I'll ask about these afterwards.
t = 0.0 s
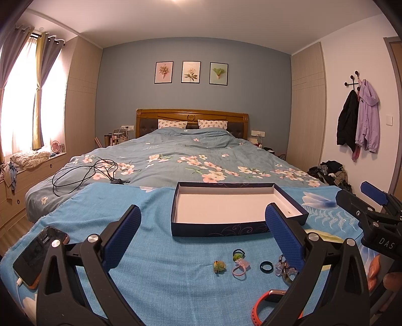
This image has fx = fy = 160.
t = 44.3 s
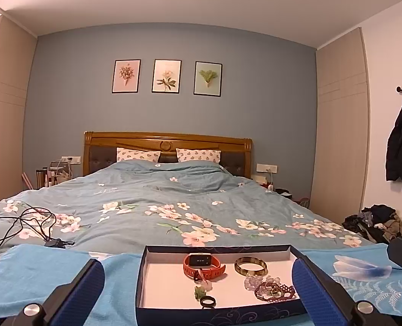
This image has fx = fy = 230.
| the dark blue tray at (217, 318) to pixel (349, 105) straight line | 8.1 ft |
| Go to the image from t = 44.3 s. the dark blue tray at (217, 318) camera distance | 0.8 ft |
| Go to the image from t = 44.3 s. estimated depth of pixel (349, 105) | 6.5 ft |
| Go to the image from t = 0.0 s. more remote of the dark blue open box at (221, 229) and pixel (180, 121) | Pixel (180, 121) |
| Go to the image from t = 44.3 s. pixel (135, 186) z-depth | 4.4 ft |
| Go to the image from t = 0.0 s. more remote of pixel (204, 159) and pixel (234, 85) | Pixel (234, 85) |
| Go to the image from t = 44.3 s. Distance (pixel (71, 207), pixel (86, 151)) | 4.9 ft |
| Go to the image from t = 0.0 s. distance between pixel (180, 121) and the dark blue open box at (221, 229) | 7.0 ft |
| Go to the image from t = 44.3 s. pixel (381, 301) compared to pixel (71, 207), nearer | Pixel (381, 301) |
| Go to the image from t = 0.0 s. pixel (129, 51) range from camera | 6.7 ft |
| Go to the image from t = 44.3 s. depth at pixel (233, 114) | 8.3 ft |
